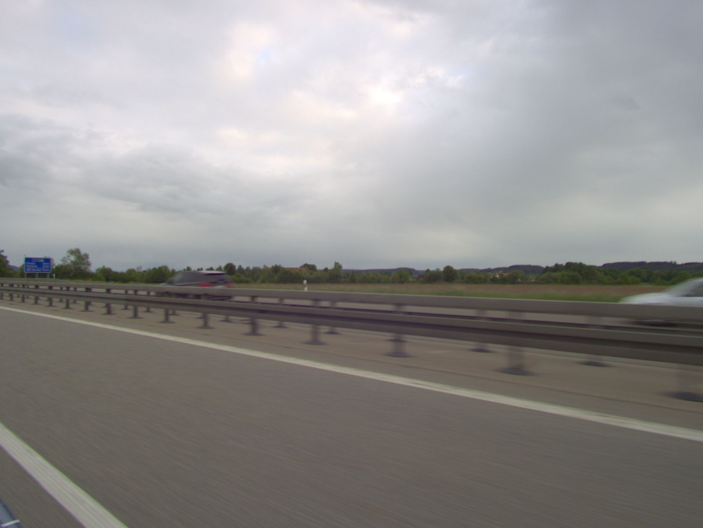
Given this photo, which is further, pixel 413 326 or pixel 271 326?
pixel 271 326

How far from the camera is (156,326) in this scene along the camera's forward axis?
453 inches

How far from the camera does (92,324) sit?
11.9m

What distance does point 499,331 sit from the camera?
6.48 meters

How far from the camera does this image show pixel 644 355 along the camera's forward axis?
17.6 ft

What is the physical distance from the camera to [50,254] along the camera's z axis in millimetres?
75367

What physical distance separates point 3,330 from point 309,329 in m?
7.78

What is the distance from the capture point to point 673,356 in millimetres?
5199

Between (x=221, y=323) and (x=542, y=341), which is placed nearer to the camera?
(x=542, y=341)

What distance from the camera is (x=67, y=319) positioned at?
13.2m

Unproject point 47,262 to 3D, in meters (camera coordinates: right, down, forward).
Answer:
(-53.33, -0.28, 75.04)

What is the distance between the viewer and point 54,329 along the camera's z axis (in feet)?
36.2

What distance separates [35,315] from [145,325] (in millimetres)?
5864

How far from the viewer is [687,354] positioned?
16.7ft

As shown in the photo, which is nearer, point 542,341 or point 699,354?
point 699,354

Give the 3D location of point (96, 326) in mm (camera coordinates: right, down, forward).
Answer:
(-6737, 1595, 11400)

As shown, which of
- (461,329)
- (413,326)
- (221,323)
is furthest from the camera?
(221,323)

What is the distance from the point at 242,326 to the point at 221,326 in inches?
24.5

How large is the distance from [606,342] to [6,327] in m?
13.4

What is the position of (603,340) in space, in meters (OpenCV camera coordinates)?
(3.10, 0.91, 5.67)

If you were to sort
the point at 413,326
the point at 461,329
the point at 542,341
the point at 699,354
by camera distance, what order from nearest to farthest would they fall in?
1. the point at 699,354
2. the point at 542,341
3. the point at 461,329
4. the point at 413,326

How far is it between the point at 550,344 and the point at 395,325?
238 cm

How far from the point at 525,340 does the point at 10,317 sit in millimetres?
15817
